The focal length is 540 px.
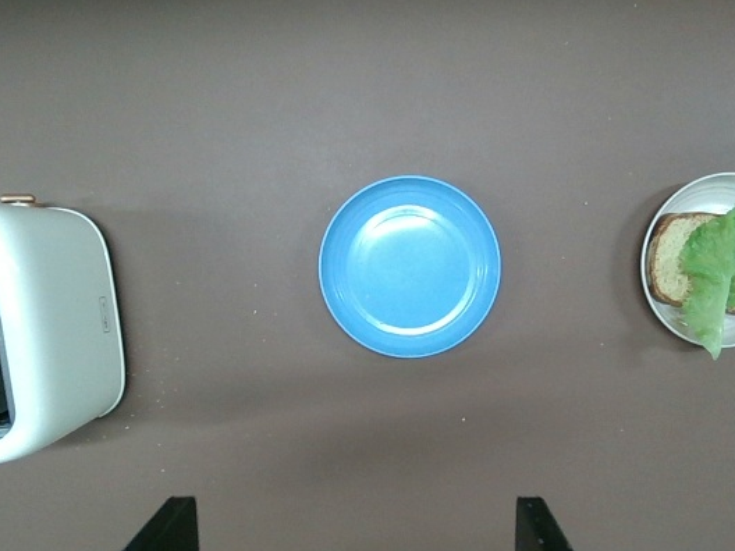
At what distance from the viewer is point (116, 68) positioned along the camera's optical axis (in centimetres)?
60.0

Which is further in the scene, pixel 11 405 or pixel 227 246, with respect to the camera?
pixel 227 246

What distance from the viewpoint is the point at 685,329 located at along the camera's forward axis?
60.0cm

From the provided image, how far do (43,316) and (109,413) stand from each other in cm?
19.5

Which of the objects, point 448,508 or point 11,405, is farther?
point 448,508

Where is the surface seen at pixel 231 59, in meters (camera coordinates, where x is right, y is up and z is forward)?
(-0.146, 0.233, 0.599)

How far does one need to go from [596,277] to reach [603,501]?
0.899 ft

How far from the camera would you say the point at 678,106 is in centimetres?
60.3

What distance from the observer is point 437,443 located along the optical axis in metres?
0.623

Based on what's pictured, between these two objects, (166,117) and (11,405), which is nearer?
(11,405)

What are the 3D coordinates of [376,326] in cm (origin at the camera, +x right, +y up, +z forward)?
(1.1, -5.8, 60.5)

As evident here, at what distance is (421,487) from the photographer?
0.626 m

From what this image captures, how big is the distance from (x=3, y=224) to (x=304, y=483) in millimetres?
401

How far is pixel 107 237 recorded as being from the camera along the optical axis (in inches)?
23.98

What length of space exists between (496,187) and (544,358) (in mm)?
206

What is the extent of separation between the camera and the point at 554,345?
617 mm

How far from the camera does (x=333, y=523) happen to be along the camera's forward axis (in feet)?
2.060

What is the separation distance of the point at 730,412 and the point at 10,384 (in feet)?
2.489

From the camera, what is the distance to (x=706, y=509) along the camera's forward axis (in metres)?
0.628

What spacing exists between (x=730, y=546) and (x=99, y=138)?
888mm

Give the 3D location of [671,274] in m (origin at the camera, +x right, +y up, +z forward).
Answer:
(0.343, 0.001, 0.590)
